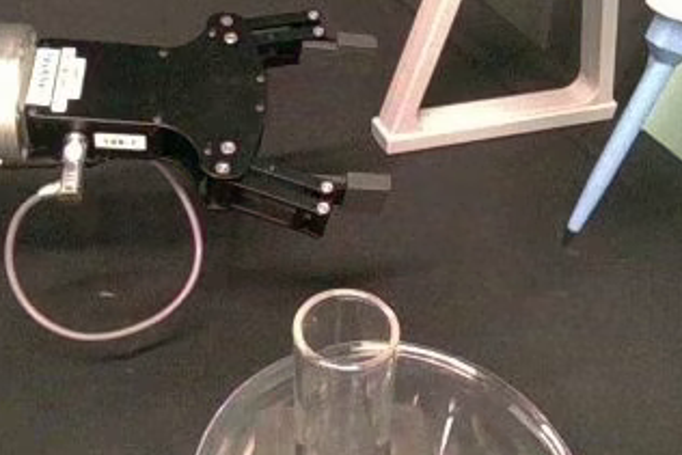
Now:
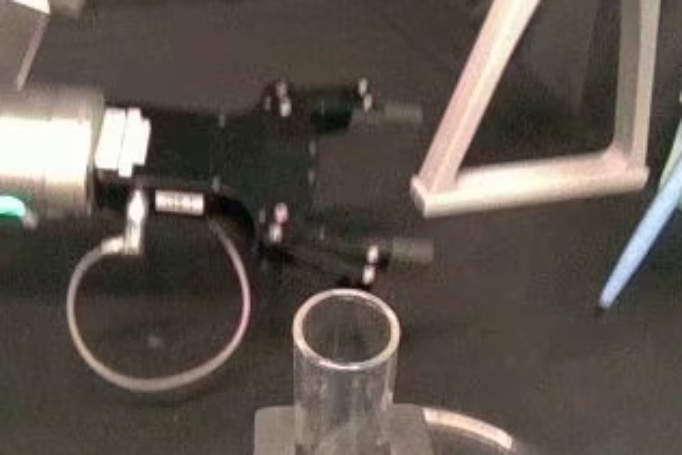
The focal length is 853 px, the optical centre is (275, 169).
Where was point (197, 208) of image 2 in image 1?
[139, 146]
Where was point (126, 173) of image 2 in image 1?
[60, 109]
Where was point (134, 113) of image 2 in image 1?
[69, 50]
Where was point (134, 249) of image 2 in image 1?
[74, 192]
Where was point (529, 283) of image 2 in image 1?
[496, 219]
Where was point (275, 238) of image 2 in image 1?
[222, 172]
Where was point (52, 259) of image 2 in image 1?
out of view
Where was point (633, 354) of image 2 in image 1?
[603, 286]
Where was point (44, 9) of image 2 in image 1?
out of view
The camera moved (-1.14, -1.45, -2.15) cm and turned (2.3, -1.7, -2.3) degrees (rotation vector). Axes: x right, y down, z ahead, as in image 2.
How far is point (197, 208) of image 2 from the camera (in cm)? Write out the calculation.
In image 1: (139, 146)
Lens distortion: small
Corrected for the turn = (139, 146) rotated by (-2.3, 1.7, 2.3) degrees = (165, 175)
Disparity in y = 175 - 208 = -33 px
Pixels from centre = 175 - 169 = 6 px
Depth = (focal length * move down - pixels from centre * move ahead) / disparity = (853 * (-1.45) - 6 * (-2.15)) / (-33) = (-1236.85 - (-12.9)) / (-33) = -1223.95 / (-33) = 37.1 cm
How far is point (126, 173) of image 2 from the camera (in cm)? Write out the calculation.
In image 1: (60, 109)
Lens distortion: small
Corrected for the turn = (60, 109) rotated by (-2.3, 1.7, 2.3) degrees = (89, 136)
Disparity in x = 89 - 126 = -37 px
Pixels from centre = 89 - 275 = -186 px
Depth = (focal length * move right - pixels from centre * move ahead) / disparity = (853 * (-1.14) - (-186) * (-2.15)) / (-37) = (-972.42 - 399.9) / (-37) = -1372.32 / (-37) = 37.1 cm
